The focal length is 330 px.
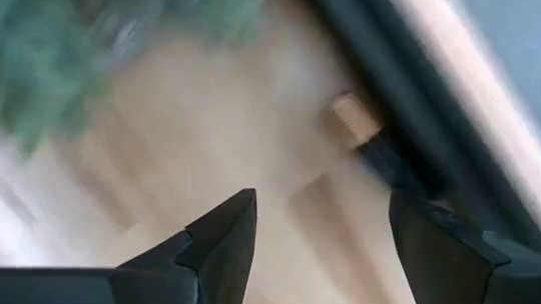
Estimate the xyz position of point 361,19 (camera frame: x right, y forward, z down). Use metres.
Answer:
(0.031, 0.108, -0.045)

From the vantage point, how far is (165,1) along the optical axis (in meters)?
0.12

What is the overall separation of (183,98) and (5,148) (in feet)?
0.22

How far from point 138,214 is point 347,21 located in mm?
105

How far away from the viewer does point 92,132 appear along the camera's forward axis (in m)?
0.13

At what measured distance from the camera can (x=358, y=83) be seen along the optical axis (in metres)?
0.12

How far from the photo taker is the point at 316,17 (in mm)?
122

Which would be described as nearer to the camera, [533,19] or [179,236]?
[179,236]

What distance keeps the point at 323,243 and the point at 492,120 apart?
7.6 centimetres

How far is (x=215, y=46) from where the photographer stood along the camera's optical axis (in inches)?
4.85

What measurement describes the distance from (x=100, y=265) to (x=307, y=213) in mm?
82

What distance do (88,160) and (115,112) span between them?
21 mm

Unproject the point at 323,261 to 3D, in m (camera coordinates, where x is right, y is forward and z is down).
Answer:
(0.021, 0.129, 0.043)

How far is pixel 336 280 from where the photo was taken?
0.13m

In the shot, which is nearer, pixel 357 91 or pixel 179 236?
pixel 179 236

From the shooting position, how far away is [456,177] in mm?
114

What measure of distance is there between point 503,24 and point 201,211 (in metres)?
0.14

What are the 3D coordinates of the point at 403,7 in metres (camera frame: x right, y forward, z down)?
(0.043, 0.101, -0.047)

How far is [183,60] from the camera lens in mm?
124

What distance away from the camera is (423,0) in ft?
0.34
